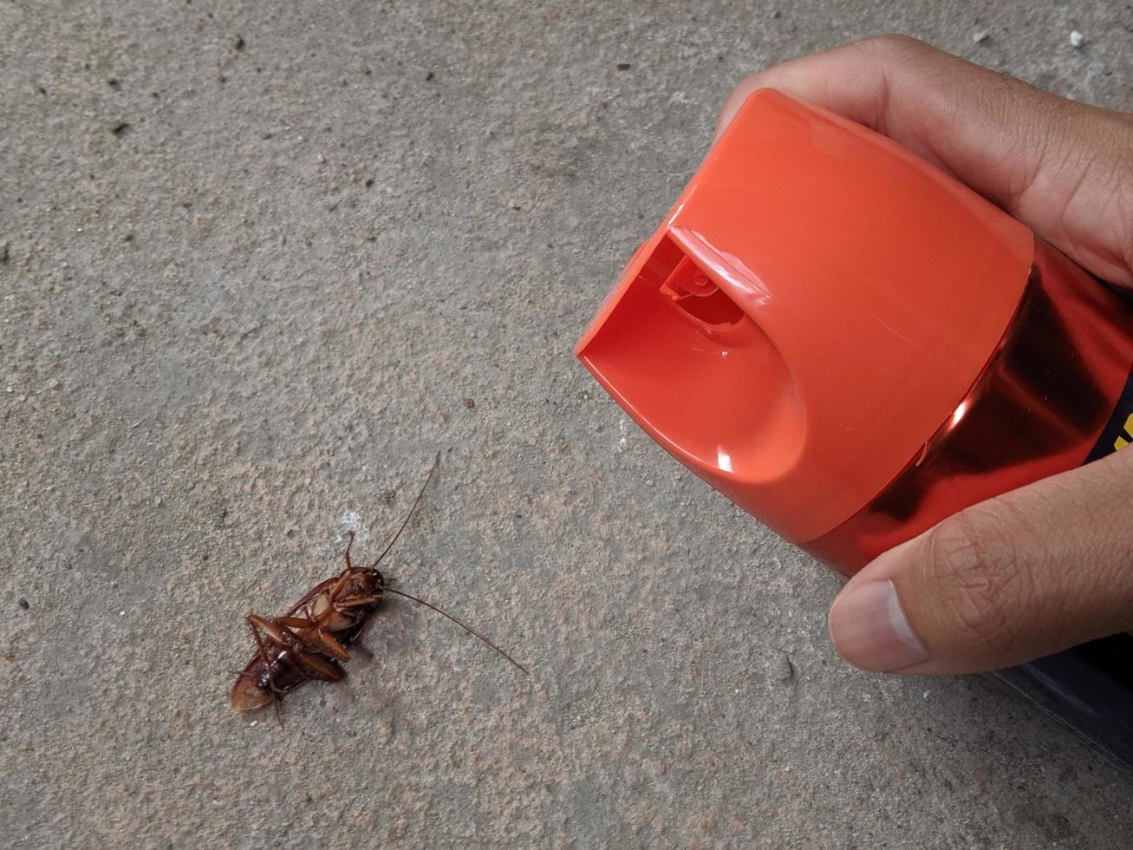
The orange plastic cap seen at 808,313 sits 0.168 metres from the camera.
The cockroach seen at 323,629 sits 0.244 metres from the camera.
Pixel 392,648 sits 0.251 metres from the camera.
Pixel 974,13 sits 0.273 metres from the camera.
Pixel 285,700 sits 0.247 metres from the camera.
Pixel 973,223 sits 0.180 metres from the camera.
